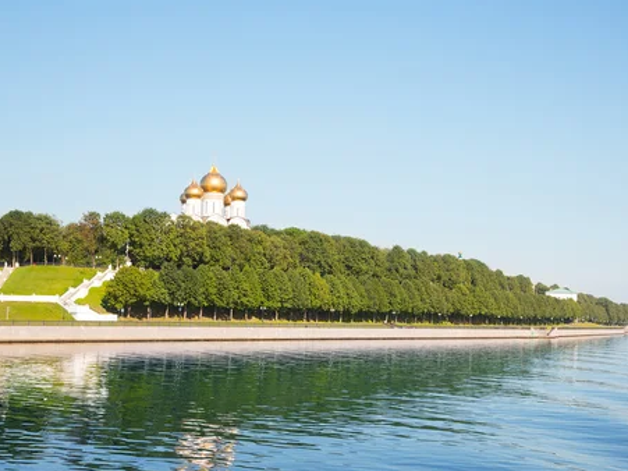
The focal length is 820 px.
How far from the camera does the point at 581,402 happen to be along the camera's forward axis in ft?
157

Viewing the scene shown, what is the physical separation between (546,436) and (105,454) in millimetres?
18516

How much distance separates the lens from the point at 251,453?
28.7 meters

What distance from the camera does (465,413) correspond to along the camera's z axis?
4123 centimetres

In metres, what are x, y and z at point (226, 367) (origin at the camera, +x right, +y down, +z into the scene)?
(-6.41, 9.65, 60.59)

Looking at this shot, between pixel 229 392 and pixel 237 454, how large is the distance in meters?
16.9

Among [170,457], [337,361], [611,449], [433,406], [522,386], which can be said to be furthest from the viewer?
[337,361]

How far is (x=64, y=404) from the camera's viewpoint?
3734 centimetres

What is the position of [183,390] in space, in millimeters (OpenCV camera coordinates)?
(-7074, 8411, 44875)

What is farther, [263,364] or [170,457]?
[263,364]

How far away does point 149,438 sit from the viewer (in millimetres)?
30576

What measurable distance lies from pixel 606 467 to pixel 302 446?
431 inches

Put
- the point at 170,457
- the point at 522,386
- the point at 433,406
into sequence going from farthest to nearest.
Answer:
the point at 522,386, the point at 433,406, the point at 170,457

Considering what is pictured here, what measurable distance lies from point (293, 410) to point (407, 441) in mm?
8543

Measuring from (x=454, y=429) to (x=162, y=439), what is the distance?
12827 millimetres

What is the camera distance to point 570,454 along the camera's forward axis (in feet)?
102

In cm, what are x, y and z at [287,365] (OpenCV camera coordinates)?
(-205, 1018, 6442)

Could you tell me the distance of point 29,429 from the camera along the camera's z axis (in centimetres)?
3119

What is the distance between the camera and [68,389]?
4247 cm

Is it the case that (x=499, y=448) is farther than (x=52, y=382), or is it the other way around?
(x=52, y=382)

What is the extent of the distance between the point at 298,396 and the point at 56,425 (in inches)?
616

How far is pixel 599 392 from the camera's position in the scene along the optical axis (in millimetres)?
53383

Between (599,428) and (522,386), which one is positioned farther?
(522,386)
